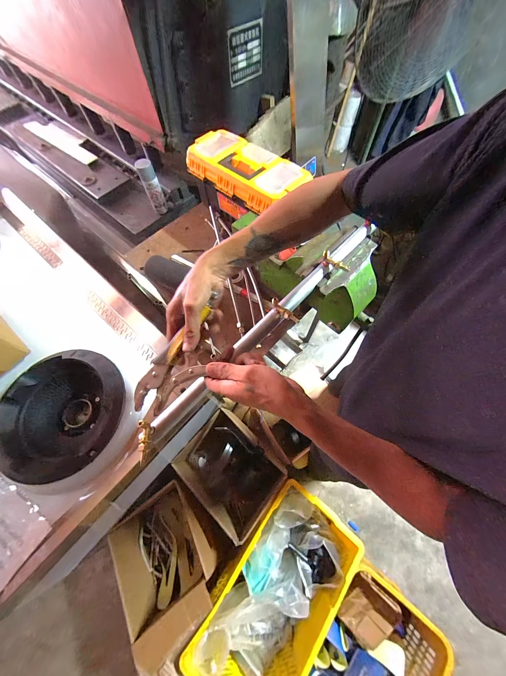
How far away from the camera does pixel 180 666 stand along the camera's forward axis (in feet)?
2.326

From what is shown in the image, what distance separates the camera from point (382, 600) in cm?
83.8

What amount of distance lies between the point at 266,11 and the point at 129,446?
5.186ft

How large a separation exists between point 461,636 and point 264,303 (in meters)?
1.596

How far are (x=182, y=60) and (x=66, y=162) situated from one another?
78.0 centimetres

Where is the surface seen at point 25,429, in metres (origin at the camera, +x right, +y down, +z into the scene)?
(-0.675, 0.272, 0.691)

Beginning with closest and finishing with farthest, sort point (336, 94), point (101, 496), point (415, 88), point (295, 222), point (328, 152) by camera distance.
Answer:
point (295, 222)
point (101, 496)
point (415, 88)
point (336, 94)
point (328, 152)

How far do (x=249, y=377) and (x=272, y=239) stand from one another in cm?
21.7

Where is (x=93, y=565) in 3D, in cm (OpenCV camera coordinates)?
(-74.0, 105.0, 107.7)

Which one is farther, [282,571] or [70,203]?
[70,203]

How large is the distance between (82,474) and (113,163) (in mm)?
1345

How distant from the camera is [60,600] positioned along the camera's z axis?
3.412 feet

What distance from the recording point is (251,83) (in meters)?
0.999

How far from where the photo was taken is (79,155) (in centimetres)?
116.0

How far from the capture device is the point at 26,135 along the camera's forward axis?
1.232 metres

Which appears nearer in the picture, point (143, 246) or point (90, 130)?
point (143, 246)

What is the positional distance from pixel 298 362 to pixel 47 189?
1889 mm

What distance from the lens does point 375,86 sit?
3.372 feet

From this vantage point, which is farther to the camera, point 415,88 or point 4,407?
point 415,88

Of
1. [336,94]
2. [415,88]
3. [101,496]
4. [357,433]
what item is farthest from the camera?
[336,94]

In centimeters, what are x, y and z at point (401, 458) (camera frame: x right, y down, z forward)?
(18.5, 15.0, 29.0)

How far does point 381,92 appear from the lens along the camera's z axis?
1.069 m

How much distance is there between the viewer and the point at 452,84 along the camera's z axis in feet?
5.621
